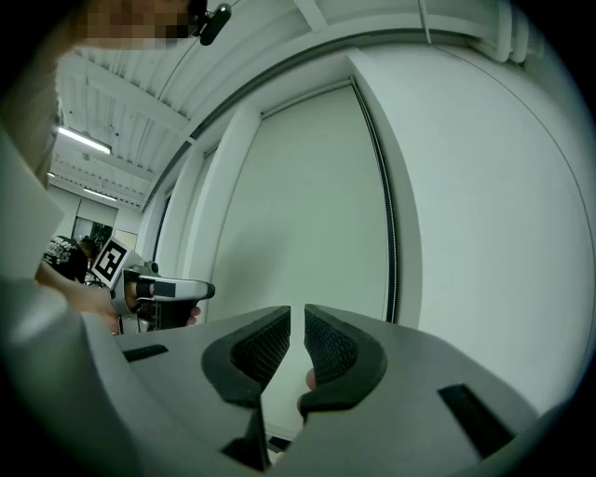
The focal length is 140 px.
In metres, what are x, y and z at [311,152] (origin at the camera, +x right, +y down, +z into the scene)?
(0.075, -0.452, 0.682)

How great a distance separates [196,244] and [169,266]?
914 millimetres

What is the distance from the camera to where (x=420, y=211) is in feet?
0.782

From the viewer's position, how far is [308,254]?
51.4 cm

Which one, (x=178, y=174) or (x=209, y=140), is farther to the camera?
(x=178, y=174)

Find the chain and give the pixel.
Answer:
(391, 216)

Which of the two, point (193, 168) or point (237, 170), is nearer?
point (237, 170)

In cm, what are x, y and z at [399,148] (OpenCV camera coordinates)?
(27.3, -23.9, 29.3)

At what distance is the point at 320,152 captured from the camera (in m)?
0.655

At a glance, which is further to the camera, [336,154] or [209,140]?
[209,140]

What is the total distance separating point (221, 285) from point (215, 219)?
1.166 ft

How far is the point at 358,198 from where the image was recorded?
498mm

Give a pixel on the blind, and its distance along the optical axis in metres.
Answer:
(308, 206), 0.579 metres

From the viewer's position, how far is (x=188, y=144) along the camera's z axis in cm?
133.7

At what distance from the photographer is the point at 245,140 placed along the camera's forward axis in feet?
2.871

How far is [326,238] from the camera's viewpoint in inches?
19.91

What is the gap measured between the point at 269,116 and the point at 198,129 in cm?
107.0

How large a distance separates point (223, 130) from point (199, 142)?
1.260 ft

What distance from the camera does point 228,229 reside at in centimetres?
74.9
